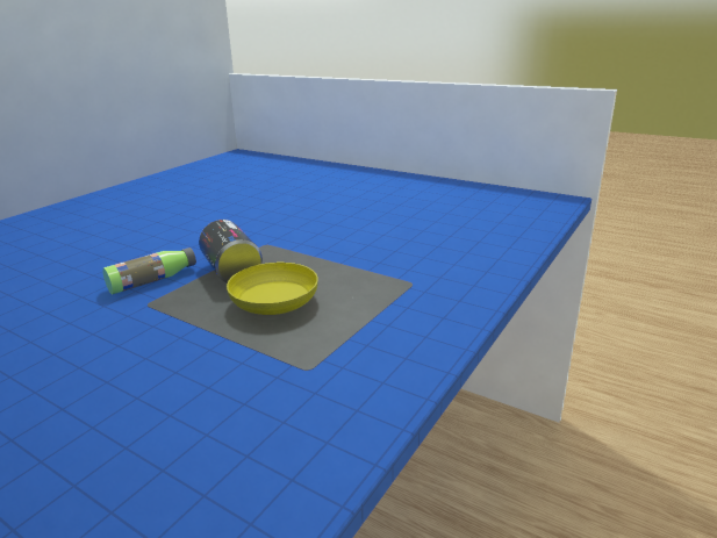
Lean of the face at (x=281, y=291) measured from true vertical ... 90°
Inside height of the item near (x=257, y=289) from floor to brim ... 26 mm
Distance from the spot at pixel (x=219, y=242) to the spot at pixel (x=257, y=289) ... 95 mm
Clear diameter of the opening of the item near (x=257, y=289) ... 125 mm
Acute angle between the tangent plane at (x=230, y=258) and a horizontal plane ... 90°
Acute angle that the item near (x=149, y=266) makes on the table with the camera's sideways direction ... 40°
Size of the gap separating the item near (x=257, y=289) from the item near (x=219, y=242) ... 10 mm
